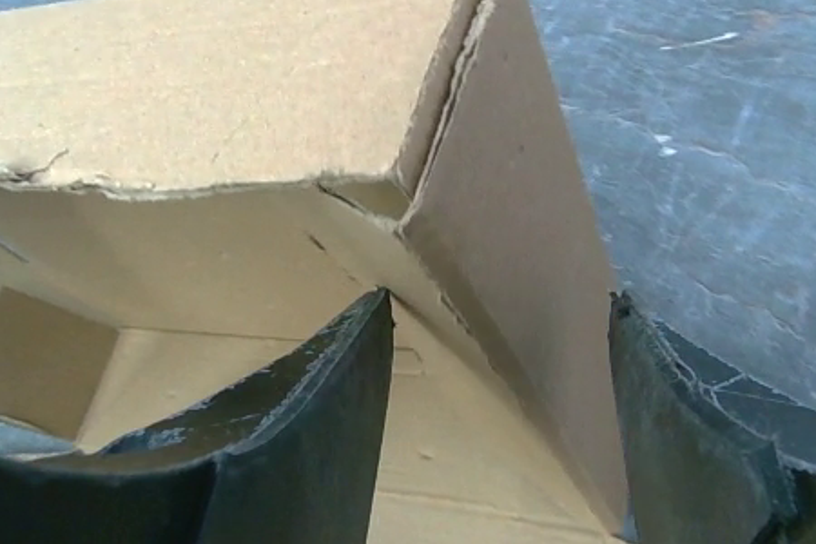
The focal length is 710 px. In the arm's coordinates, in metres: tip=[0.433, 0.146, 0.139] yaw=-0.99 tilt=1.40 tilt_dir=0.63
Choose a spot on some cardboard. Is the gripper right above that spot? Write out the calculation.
Cardboard: pixel (164, 160)
Where the gripper would land: (498, 307)
Error right in the picture ≈ -0.041 m
Error up in the picture ≈ 0.009 m
Picture right, in the arm's axes = (cos(yaw), sin(yaw)) = (cos(-0.99), sin(-0.99)) = (0.549, -0.836)
Picture up, in the arm's axes = (-sin(yaw), cos(yaw)) = (0.836, 0.549)
Move = error right · picture right + error up · picture up = -0.041 · (0.549, -0.836) + 0.009 · (0.836, 0.549) = (-0.015, 0.039) m
Goal = tip + move = (0.433, 0.146) + (-0.015, 0.039) = (0.418, 0.185) m
Distance to move = √((-0.015)² + 0.039²) = 0.042 m
Lined up (within 0.02 m)? 0.042 ≥ 0.02, so no
